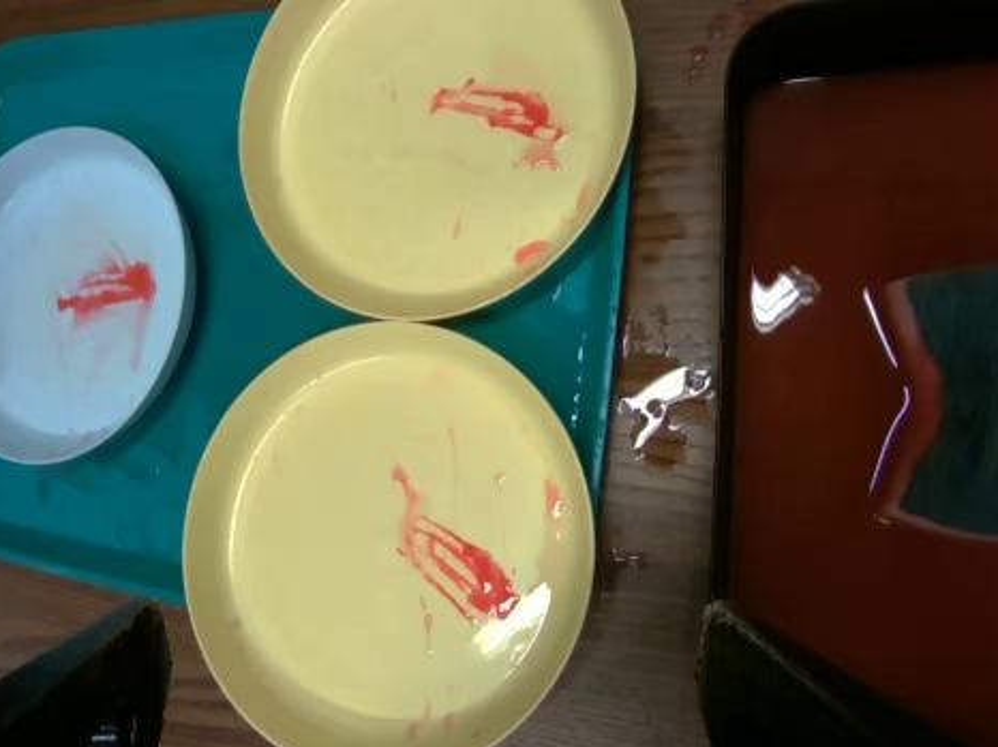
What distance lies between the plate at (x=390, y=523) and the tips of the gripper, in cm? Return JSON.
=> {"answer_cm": 21.3}
